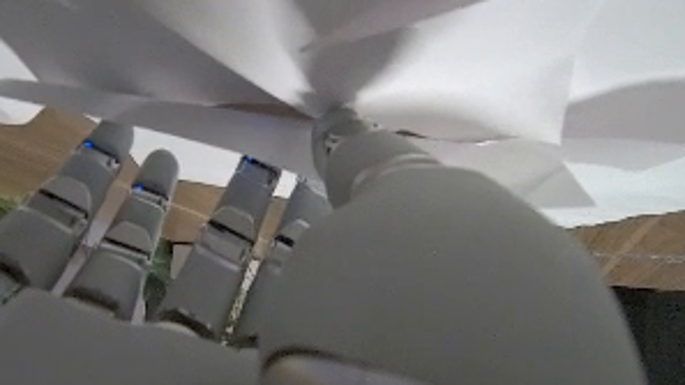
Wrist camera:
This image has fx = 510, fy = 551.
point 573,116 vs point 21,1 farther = point 573,116
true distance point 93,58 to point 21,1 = 2.5cm
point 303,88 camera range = 13.5cm
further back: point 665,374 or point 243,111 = point 665,374
